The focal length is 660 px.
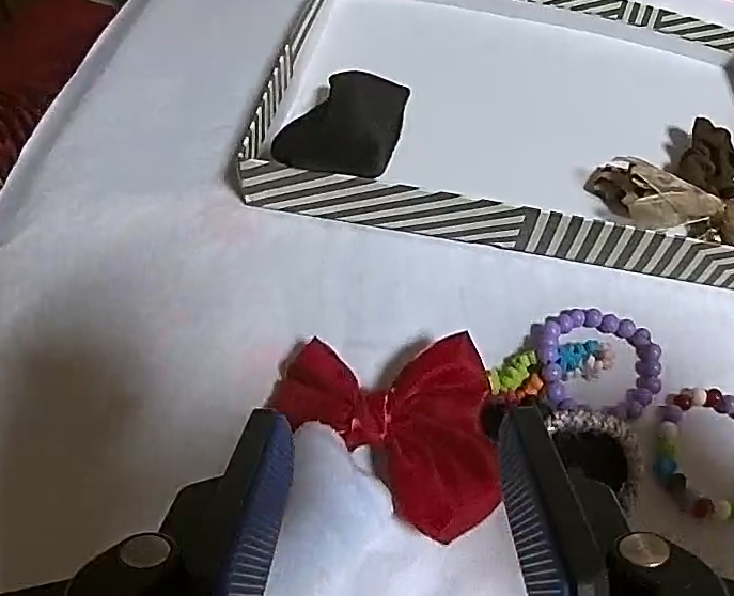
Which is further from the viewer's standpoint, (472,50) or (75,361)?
(472,50)

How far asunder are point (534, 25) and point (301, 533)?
0.39 meters

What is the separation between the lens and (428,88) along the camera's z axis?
0.41m

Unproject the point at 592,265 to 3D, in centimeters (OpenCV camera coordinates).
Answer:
(12.0, -1.7, 33.6)

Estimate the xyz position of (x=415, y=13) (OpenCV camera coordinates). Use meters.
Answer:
(0.034, -0.209, 0.450)

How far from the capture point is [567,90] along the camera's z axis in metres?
0.41

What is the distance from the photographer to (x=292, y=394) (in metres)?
0.28

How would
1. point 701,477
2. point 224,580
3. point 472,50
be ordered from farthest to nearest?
point 472,50 > point 701,477 > point 224,580

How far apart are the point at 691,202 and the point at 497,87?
153 mm

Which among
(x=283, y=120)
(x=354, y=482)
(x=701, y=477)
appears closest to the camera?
(x=354, y=482)

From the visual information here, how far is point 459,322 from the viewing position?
317mm

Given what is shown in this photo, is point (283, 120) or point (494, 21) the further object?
point (494, 21)

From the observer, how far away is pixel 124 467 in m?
0.27

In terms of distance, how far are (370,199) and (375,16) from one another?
0.20 m

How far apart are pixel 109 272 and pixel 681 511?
30.3 cm

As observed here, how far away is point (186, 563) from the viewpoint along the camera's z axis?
0.261 ft

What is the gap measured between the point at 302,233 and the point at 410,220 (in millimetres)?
57

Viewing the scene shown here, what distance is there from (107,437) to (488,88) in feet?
1.02

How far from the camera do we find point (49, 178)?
0.36 m

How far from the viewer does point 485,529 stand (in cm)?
26.2

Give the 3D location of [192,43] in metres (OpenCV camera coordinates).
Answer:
(-0.126, -0.179, 0.430)

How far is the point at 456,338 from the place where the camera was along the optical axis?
0.910 feet

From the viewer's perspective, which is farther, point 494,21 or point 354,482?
point 494,21
